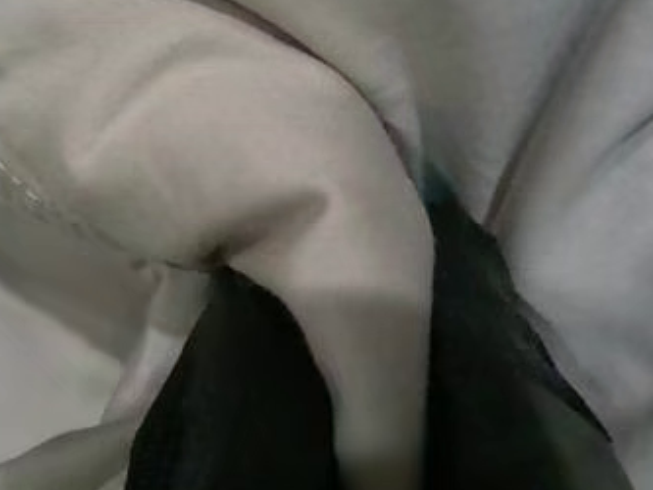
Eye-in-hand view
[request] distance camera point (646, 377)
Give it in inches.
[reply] Depth: 3.5 inches.
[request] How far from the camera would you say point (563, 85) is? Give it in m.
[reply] Close to 0.085 meters.
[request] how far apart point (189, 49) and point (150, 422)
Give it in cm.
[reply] About 3.7 centimeters apart.
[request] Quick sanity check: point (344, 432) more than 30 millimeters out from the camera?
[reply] Yes
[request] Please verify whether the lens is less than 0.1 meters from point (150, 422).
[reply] Yes
